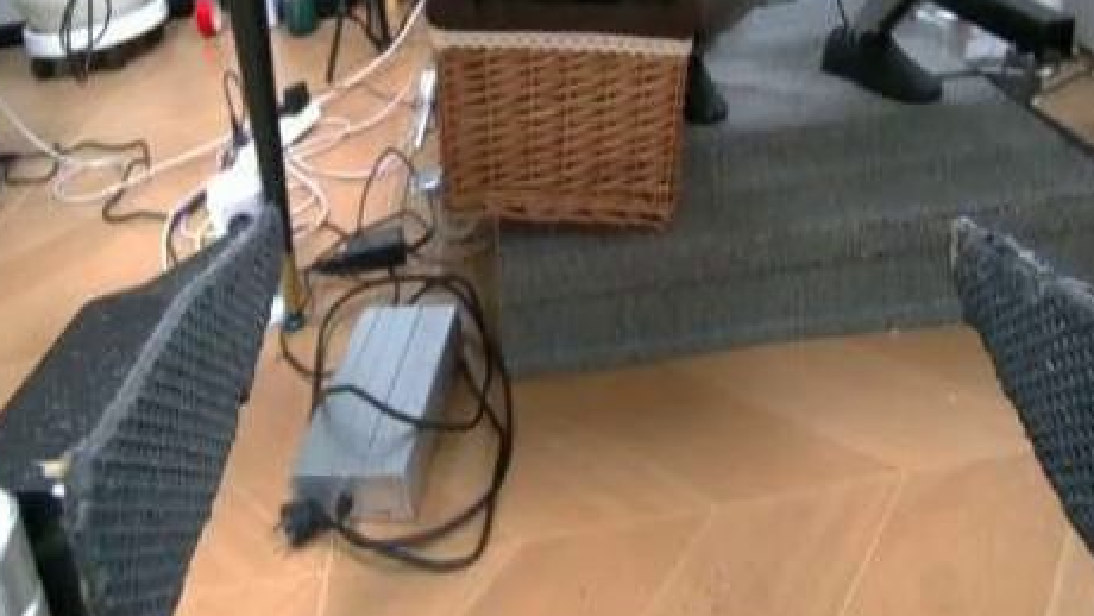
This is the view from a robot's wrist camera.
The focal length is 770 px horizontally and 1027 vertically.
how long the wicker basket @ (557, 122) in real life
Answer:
29.3 cm.
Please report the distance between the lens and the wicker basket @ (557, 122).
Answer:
92.5 cm.
